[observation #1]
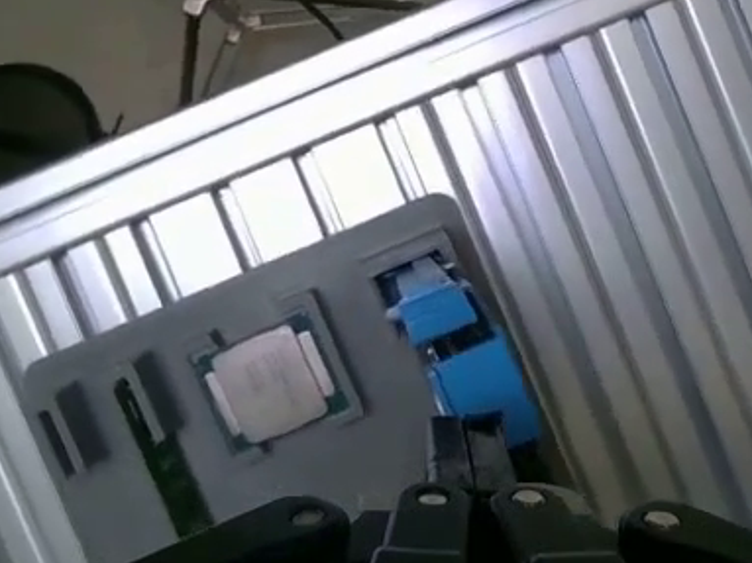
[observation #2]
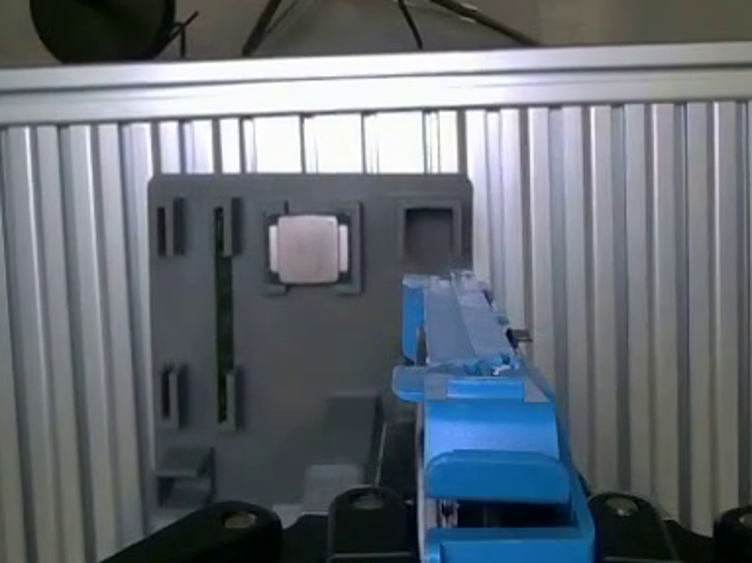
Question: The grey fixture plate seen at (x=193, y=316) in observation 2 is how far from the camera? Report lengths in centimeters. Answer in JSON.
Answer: {"estimate_cm": 49.3}

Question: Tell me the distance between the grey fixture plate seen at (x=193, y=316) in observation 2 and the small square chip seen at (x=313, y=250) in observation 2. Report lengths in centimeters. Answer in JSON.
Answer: {"estimate_cm": 9.0}

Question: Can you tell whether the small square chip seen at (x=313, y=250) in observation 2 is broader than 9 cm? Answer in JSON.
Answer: {"estimate": false}

